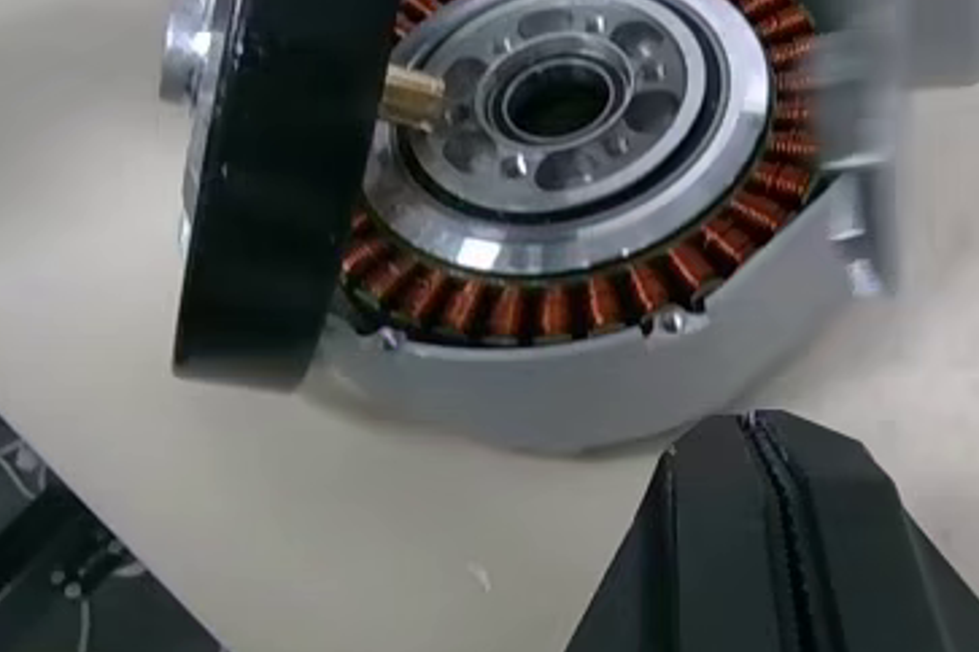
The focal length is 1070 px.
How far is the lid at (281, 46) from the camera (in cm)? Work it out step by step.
Actual size ≈ 1.5 cm
Edges: (225, 34), (383, 69)
Size in the image = √((383 - 225)² + (69 - 34)²) = 162 px
Distance from the camera = focal length × actual size / size in the image = 1070 × 1.5 / 162 = 9.9 cm
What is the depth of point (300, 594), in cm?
13.9
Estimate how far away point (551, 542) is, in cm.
13.5
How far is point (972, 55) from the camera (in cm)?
13.6
